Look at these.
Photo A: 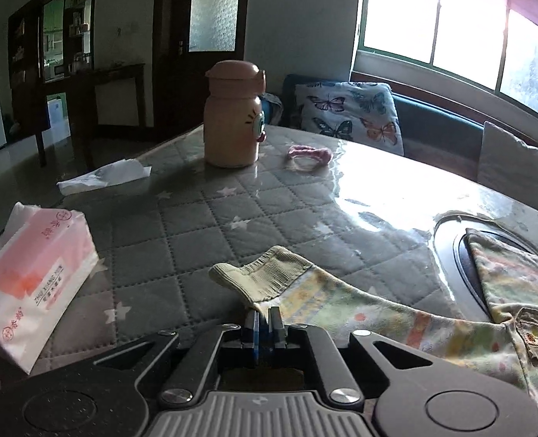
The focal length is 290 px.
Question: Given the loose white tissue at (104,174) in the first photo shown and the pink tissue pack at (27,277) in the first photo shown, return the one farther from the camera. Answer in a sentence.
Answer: Given the loose white tissue at (104,174) in the first photo shown and the pink tissue pack at (27,277) in the first photo shown, the farther one from the lens is the loose white tissue.

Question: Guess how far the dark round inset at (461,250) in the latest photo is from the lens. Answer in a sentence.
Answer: The distance between the camera and the dark round inset at (461,250) in the latest photo comes out to 303 millimetres.

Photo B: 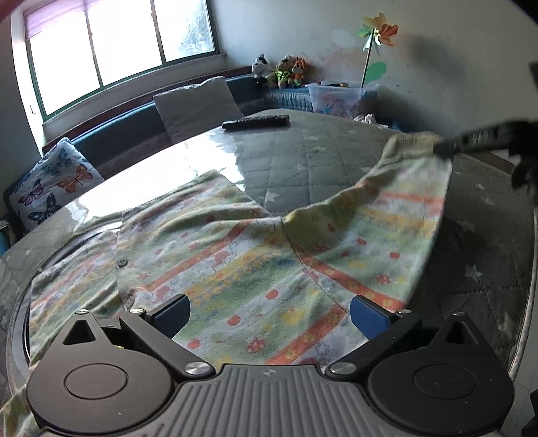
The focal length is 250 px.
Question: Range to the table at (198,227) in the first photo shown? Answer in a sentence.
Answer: Relative to the camera, the table at (198,227) in the first photo shown sits at a depth of 287 millimetres.

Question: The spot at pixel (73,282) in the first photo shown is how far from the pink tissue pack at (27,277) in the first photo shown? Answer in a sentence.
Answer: In the real scene, the pink tissue pack at (27,277) in the first photo shown and the spot at pixel (73,282) in the first photo shown are separated by 54 millimetres, point to point.

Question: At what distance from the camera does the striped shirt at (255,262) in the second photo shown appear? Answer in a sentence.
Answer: By my estimate, the striped shirt at (255,262) in the second photo shown is 213 millimetres from the camera.

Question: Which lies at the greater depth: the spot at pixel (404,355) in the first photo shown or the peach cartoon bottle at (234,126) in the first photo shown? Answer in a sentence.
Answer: Depth comparison of the spot at pixel (404,355) in the first photo shown and the peach cartoon bottle at (234,126) in the first photo shown: the farther is the peach cartoon bottle at (234,126) in the first photo shown.

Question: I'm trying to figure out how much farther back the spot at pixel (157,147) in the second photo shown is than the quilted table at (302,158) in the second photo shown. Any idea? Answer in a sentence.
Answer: The spot at pixel (157,147) in the second photo shown is farther from the camera than the quilted table at (302,158) in the second photo shown by 1272 millimetres.

